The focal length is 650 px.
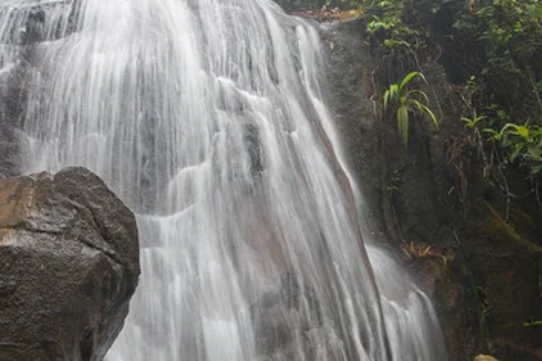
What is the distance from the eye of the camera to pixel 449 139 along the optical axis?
9.15m

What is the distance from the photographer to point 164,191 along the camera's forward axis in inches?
284

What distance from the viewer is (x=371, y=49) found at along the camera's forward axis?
1024 centimetres

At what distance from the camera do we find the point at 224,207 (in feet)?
23.6

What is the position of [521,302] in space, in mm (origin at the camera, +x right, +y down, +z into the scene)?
(3055, 1491, 7985)

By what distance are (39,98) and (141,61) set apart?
144 cm

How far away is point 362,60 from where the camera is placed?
398 inches

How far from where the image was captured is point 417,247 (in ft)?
27.6

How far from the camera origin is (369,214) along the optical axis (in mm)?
8634

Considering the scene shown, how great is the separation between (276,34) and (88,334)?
684 cm

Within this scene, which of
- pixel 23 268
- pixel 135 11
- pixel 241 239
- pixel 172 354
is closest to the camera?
pixel 23 268

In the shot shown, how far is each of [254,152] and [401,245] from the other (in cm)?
230

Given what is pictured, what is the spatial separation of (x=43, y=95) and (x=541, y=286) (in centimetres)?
645

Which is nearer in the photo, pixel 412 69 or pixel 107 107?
pixel 107 107

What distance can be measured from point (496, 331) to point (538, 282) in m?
0.88

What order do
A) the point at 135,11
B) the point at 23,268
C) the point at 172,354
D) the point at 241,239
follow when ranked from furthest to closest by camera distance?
1. the point at 135,11
2. the point at 241,239
3. the point at 172,354
4. the point at 23,268

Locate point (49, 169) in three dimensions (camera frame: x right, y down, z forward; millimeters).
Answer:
(-2373, -121, 6944)

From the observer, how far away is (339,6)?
12.5 m

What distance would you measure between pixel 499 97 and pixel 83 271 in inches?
307

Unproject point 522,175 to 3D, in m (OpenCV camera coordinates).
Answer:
(3.47, -0.07, 9.13)

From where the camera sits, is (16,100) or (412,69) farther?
(412,69)

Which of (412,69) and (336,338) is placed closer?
(336,338)

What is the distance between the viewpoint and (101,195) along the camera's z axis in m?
4.29
